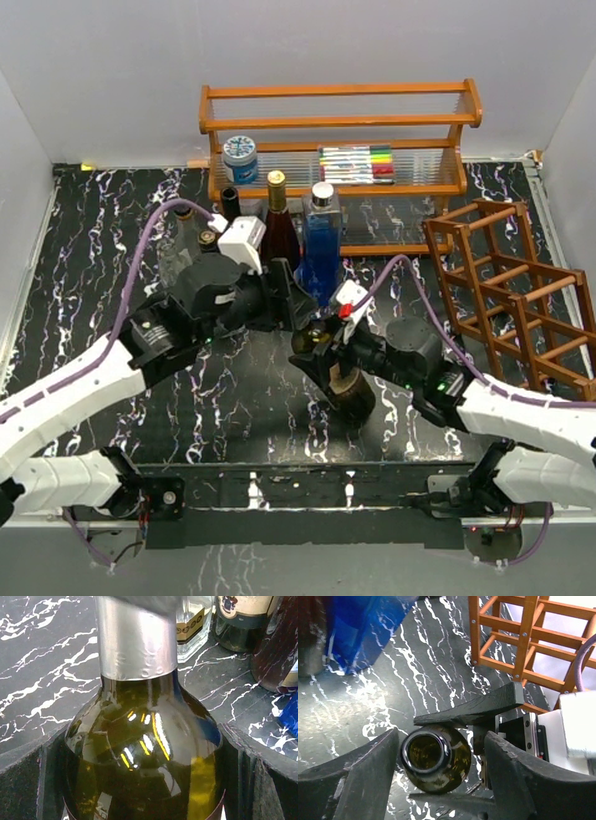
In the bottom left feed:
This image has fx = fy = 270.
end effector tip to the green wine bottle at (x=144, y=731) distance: 55 mm
